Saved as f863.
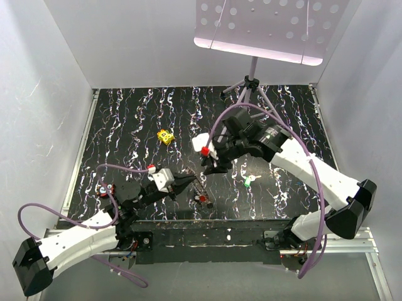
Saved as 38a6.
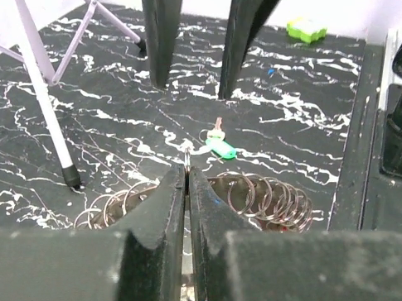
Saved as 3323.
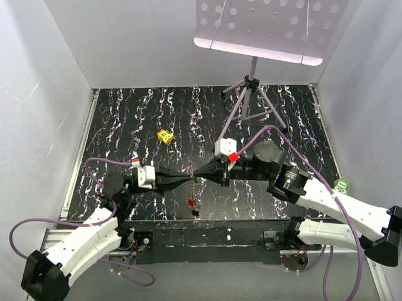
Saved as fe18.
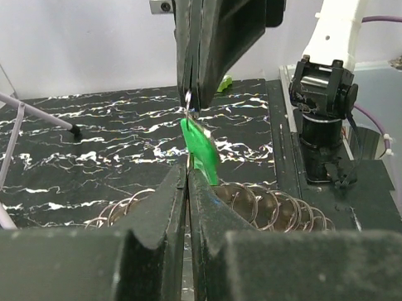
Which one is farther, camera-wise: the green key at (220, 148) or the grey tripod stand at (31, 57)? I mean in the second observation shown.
The green key.
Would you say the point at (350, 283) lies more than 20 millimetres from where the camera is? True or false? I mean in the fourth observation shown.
True.
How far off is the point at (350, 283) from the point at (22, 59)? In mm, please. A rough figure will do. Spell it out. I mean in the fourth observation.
Nine hundred seventy-seven millimetres.
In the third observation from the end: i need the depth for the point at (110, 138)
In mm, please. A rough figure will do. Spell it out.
Four hundred seventy-five millimetres.
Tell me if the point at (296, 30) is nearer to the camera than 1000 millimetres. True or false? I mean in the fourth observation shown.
True.
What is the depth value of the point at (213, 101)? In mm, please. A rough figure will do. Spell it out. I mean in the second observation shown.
Five hundred twenty-four millimetres.
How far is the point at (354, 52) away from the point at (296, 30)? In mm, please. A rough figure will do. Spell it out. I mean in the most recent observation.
Three hundred two millimetres.
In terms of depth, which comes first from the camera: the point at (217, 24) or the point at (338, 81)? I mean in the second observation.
The point at (338, 81).
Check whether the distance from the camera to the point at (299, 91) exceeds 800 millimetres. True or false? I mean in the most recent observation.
False.
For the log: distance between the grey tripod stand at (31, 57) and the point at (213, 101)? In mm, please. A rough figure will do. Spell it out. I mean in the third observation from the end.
Two hundred sixty-nine millimetres.
